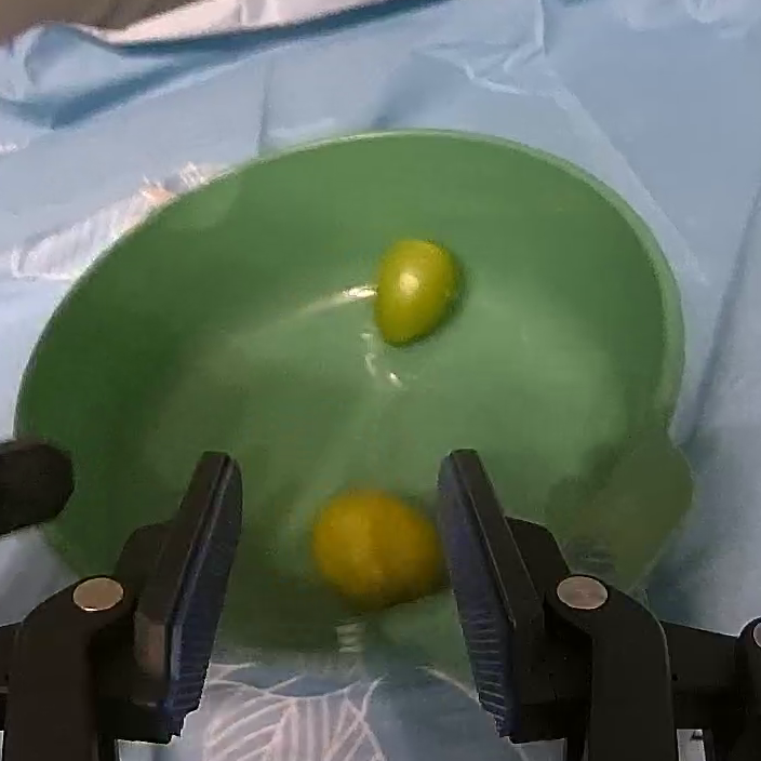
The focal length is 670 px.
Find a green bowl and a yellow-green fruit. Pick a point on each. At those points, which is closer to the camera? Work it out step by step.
Green bowl: pixel (225, 329), depth ≈ 28.6 cm
Yellow-green fruit: pixel (416, 275), depth ≈ 25.4 cm
Depths: 25.4 < 28.6
Closer: yellow-green fruit
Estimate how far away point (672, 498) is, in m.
0.13
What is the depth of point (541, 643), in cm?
7.1
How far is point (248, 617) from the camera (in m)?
0.19
